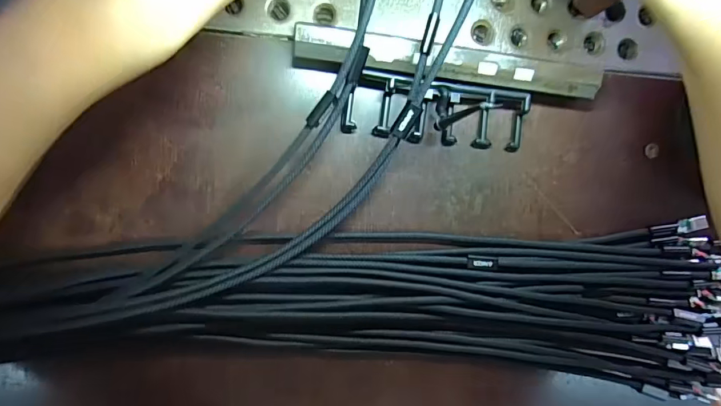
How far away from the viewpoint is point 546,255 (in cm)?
26.9

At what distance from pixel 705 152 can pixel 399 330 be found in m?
0.18

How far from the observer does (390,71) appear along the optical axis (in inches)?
9.45

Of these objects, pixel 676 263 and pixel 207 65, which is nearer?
pixel 207 65

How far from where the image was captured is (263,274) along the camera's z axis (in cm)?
23.8

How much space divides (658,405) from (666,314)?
67 millimetres

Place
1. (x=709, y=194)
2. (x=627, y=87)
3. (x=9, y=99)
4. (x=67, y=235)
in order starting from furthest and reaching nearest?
(x=627, y=87) → (x=67, y=235) → (x=709, y=194) → (x=9, y=99)

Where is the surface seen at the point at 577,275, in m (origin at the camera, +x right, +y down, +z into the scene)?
(0.137, 0.046, 0.270)

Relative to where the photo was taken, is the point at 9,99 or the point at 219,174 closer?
the point at 9,99

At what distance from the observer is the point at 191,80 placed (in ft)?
0.79

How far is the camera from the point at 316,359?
26.4 cm

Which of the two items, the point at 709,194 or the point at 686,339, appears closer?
the point at 709,194

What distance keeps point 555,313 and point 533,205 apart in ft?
0.22

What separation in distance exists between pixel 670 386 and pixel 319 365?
238mm

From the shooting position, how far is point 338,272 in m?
0.25

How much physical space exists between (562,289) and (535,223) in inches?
1.71

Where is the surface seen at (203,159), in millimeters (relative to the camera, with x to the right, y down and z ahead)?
(-90, -25, 245)

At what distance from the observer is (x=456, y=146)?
0.861ft

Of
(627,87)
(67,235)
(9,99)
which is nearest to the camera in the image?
(9,99)

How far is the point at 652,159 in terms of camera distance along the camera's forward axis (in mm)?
281

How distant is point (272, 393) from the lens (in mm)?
267

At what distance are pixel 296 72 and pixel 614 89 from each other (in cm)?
19.9

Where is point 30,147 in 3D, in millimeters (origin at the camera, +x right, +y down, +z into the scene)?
(-118, -20, 153)
